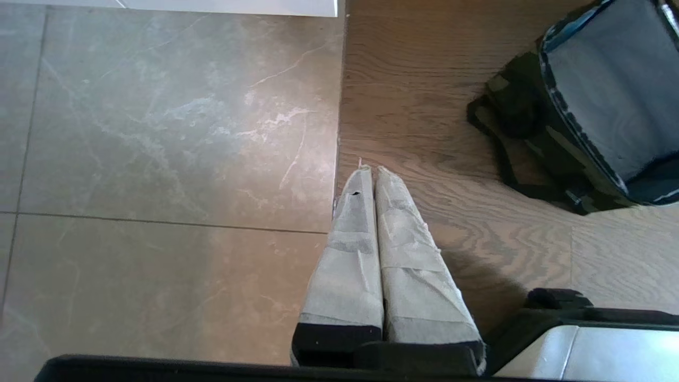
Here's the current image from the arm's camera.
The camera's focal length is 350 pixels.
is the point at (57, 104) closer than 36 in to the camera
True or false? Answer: true
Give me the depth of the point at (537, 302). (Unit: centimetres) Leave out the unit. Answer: 57.4
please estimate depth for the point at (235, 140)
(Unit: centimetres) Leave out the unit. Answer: 64.8
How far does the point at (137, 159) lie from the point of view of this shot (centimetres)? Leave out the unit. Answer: 64.5
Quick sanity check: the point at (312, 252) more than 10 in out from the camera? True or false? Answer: true
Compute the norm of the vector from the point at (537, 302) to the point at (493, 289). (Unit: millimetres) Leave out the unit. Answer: 72
